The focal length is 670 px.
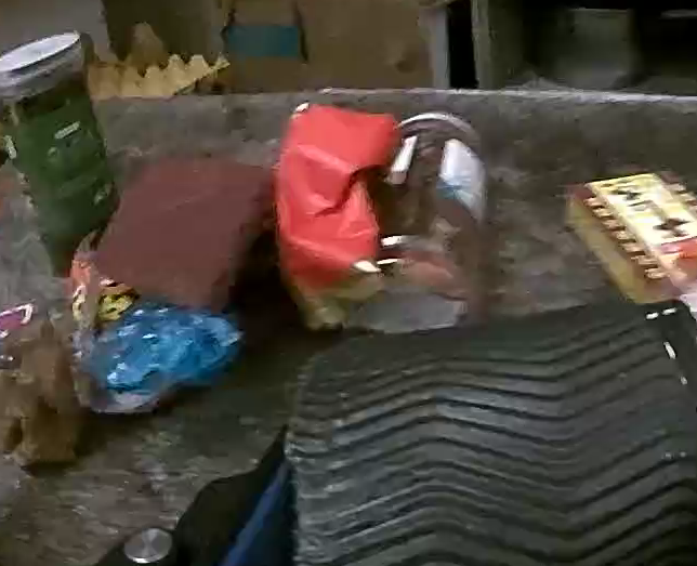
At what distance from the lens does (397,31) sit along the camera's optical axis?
0.739m

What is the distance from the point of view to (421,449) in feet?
0.325

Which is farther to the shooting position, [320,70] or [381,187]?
[320,70]

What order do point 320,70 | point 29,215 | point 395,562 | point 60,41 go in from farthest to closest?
point 320,70 → point 29,215 → point 60,41 → point 395,562

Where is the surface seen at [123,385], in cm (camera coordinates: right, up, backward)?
(-8.0, -3.6, -22.2)

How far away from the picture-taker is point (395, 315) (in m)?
0.259

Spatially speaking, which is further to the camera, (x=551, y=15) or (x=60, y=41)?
(x=551, y=15)

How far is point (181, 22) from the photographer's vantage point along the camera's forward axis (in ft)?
2.959

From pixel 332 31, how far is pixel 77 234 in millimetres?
534

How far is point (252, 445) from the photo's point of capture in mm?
250

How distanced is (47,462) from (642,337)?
0.809ft

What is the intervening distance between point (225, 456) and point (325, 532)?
0.161m

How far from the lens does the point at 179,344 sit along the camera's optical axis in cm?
22.0

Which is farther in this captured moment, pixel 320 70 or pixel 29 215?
pixel 320 70

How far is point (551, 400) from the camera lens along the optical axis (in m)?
0.098

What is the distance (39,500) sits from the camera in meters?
0.241

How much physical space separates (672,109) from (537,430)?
39.7 centimetres

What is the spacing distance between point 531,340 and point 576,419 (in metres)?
0.018

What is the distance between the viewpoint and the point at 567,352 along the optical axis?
4.09 inches

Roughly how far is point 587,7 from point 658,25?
0.115 metres

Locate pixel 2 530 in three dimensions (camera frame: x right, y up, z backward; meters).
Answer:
(-0.145, -0.098, -0.229)

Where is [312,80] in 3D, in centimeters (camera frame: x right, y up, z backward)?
(-5.4, 25.9, -84.3)

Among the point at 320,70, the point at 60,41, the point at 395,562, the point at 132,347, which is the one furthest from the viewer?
the point at 320,70
